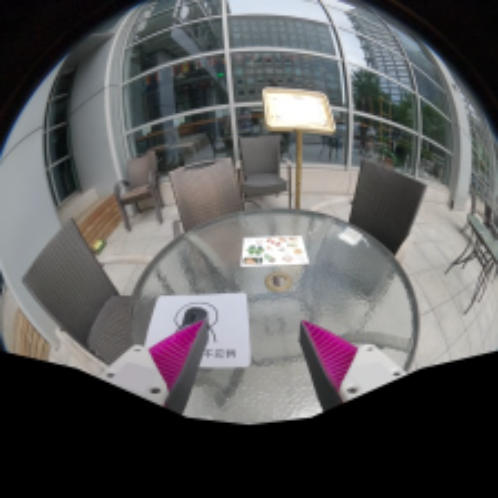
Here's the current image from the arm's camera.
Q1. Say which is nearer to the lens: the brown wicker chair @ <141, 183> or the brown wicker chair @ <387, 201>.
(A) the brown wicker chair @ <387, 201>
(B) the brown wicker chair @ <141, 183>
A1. A

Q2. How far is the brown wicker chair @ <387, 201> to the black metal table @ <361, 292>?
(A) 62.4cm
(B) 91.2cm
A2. B

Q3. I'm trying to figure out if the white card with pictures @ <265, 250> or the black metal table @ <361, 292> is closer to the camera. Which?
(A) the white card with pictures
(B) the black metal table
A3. B

